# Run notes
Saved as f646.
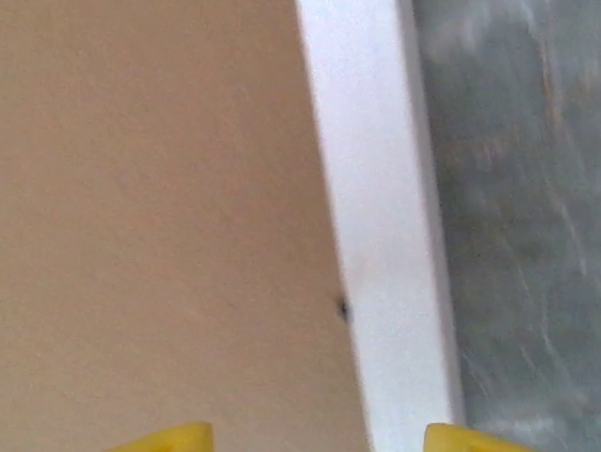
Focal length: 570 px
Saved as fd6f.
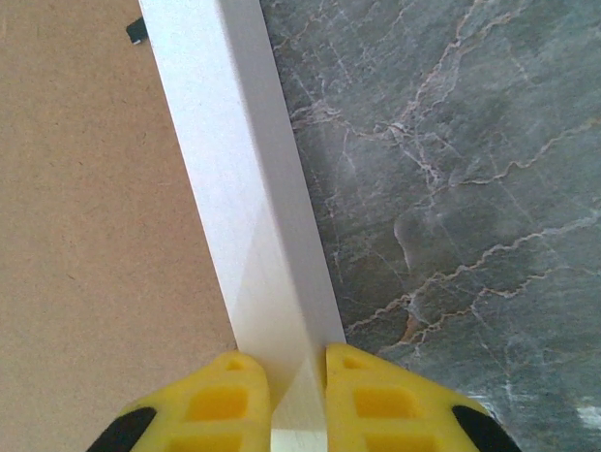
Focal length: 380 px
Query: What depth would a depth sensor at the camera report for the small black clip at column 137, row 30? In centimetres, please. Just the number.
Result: 10.7
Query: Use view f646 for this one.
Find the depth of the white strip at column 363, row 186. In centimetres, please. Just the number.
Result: 12.6
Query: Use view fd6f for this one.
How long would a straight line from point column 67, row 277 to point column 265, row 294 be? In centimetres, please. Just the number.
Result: 9.3
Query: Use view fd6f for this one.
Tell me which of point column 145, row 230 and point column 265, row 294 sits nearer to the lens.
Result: point column 265, row 294
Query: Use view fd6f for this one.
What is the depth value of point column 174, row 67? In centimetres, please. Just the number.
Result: 8.0
